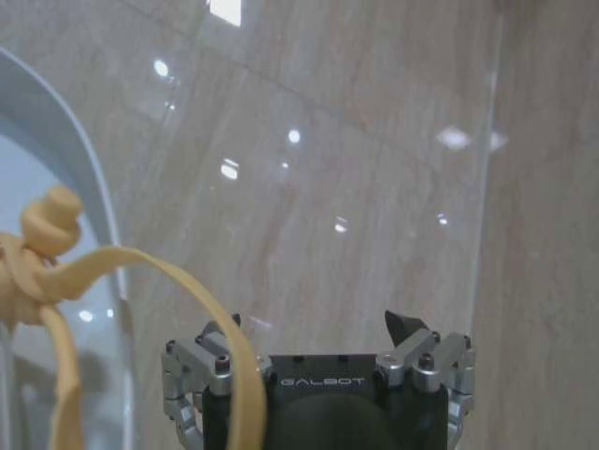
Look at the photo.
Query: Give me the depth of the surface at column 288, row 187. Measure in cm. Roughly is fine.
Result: 41cm
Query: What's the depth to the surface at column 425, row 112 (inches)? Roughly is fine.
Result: 19in
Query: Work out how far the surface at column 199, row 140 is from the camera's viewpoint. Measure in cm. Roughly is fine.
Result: 40cm
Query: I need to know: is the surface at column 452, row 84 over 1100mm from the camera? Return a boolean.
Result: False
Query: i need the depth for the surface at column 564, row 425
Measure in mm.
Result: 283mm
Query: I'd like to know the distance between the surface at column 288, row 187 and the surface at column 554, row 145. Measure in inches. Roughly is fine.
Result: 13in
